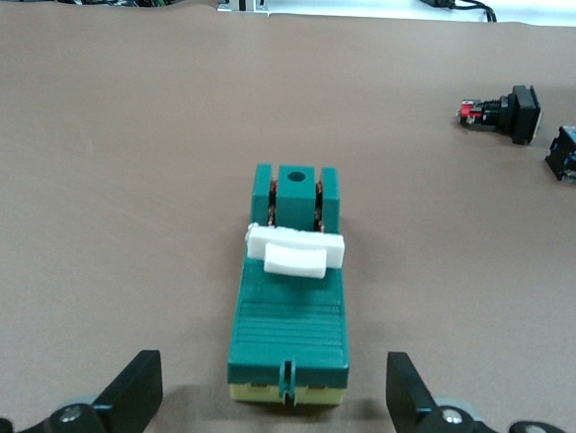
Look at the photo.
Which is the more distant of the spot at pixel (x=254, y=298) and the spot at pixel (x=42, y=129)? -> the spot at pixel (x=42, y=129)
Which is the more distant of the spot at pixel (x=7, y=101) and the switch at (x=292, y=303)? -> the spot at pixel (x=7, y=101)
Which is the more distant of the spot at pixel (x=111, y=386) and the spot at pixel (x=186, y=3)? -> the spot at pixel (x=186, y=3)
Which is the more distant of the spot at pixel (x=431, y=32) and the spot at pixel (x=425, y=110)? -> the spot at pixel (x=431, y=32)
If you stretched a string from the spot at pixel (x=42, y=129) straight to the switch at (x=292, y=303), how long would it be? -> approximately 0.28 m
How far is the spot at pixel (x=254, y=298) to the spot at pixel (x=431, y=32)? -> approximately 0.58 m
